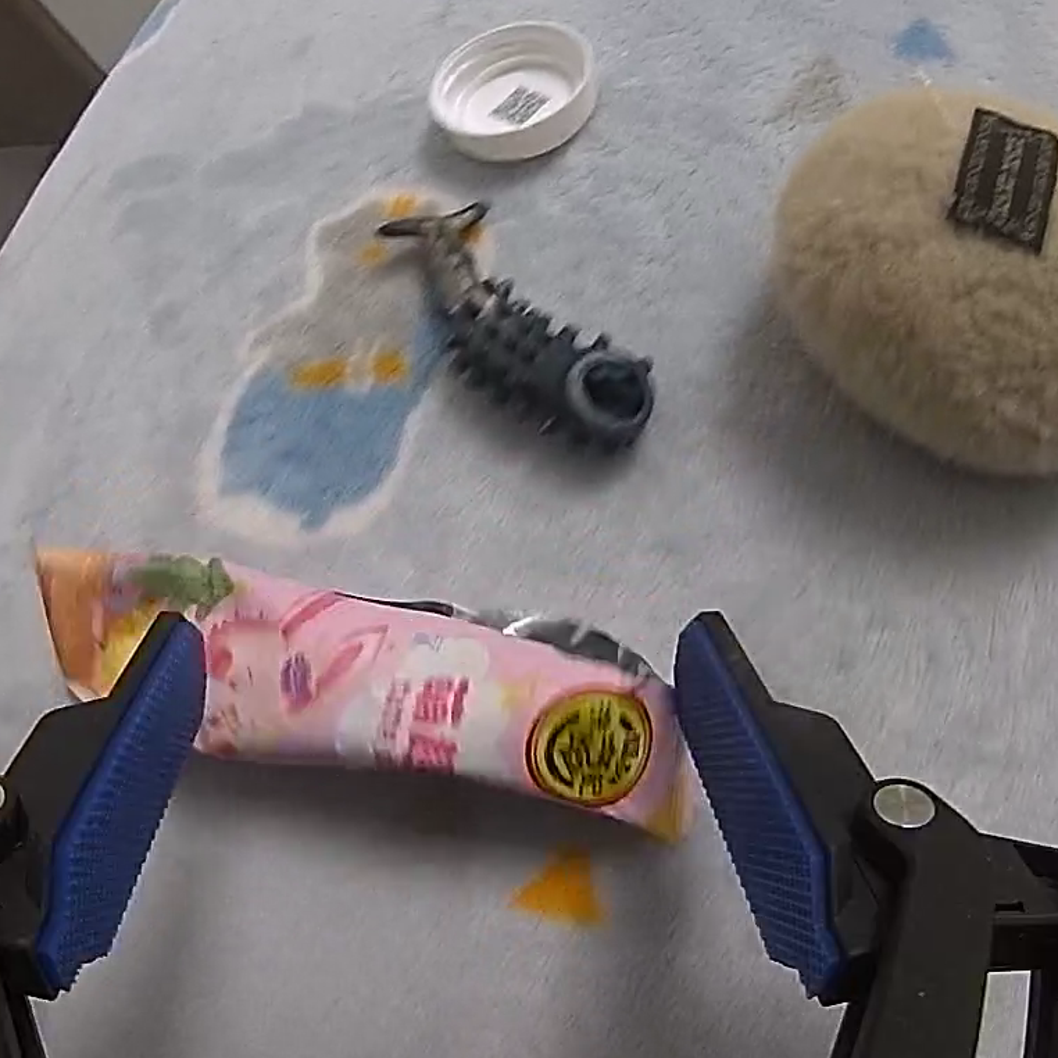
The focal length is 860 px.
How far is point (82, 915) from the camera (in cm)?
6.8
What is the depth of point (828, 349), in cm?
12.8
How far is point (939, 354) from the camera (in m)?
0.110
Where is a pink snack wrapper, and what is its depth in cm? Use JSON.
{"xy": [314, 674], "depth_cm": 13.2}
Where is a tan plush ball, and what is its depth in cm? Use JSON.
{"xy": [1008, 354], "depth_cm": 10.4}
